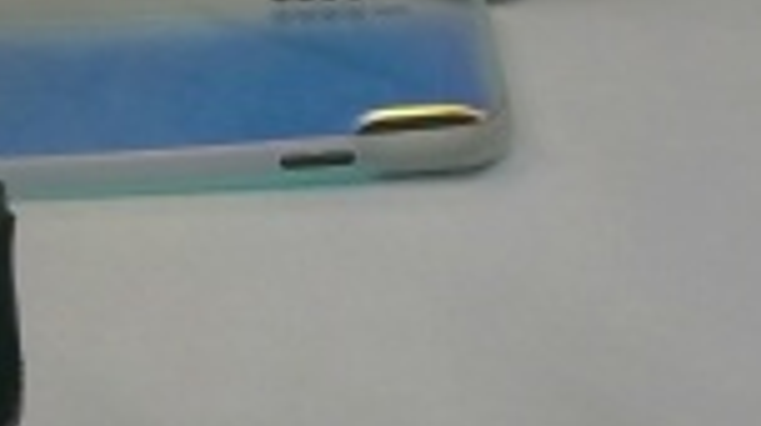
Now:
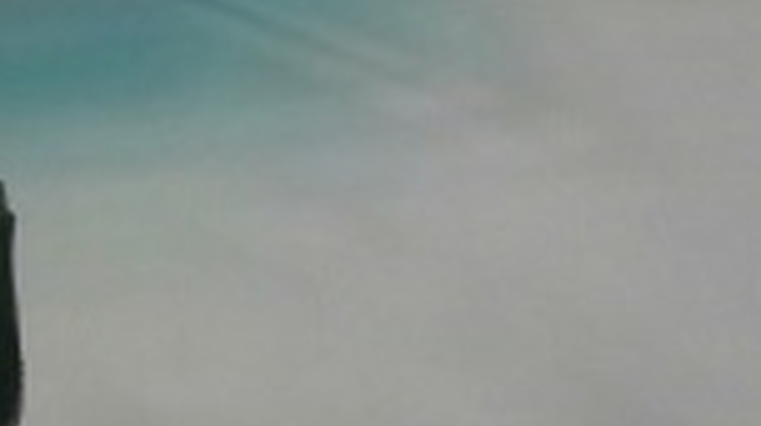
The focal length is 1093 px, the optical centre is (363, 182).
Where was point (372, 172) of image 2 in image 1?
[374, 186]
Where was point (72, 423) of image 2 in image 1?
out of view
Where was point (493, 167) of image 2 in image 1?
[494, 182]
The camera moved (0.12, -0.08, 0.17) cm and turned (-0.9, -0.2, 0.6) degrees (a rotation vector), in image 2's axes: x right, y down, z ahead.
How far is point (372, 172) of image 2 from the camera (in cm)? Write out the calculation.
Same point in image 1: (374, 186)
Lens distortion: small
Corrected for the turn = (374, 186) rotated by (0.9, 0.2, -0.6) degrees = (378, 169)
Parallax in x = 378 - 372 = 6 px, too small to triangulate
Depth ≈ 23.7 cm
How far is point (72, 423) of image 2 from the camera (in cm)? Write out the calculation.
Same point in image 1: out of view, so can't triangulate
Depth ≈ 19.1 cm
